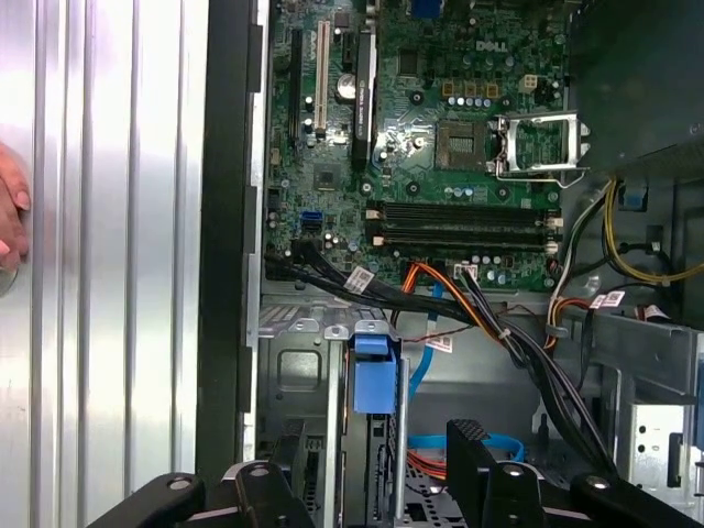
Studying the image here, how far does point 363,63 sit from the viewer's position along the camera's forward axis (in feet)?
0.951

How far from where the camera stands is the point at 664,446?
224mm

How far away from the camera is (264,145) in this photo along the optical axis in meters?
0.212

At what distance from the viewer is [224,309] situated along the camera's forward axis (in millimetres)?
202

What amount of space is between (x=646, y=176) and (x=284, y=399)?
0.347m

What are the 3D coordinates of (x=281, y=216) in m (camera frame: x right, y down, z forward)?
(-0.056, -0.043, 0.357)

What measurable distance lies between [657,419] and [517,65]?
286 millimetres

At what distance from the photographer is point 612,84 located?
31.5cm

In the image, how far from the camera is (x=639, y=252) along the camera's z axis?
1.248 ft

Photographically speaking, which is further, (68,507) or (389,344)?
(68,507)

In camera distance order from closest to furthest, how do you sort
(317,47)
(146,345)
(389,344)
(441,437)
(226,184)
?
(226,184), (389,344), (441,437), (317,47), (146,345)

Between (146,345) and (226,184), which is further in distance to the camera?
(146,345)

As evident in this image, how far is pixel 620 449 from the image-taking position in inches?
9.14

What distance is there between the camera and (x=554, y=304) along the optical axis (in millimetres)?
355

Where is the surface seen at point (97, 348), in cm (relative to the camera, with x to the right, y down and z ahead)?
(-21.8, 6.9, 37.4)

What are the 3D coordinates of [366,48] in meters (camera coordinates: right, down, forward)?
(0.012, -0.147, 0.290)

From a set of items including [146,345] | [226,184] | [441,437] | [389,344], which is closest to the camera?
[226,184]

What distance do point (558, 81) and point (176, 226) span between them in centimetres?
34.7

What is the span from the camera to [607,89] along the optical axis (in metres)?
0.319

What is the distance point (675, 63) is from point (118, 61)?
0.411 metres

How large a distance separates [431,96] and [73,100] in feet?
0.999

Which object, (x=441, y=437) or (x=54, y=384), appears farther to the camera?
(x=54, y=384)

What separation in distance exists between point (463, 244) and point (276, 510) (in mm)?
294
